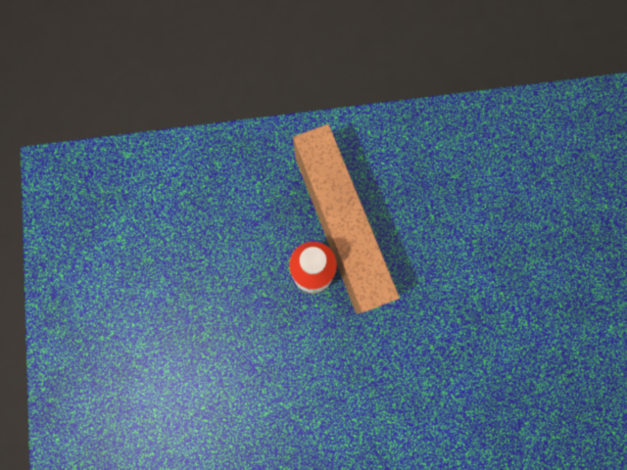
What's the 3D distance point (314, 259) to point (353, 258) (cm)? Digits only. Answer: 8.9
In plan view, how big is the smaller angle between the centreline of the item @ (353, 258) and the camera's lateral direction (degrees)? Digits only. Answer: 69
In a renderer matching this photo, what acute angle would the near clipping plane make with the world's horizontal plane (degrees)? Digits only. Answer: 10
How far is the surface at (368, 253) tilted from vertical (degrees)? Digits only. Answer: 90
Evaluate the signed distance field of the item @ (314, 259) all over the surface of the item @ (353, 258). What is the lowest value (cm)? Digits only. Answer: 0.8
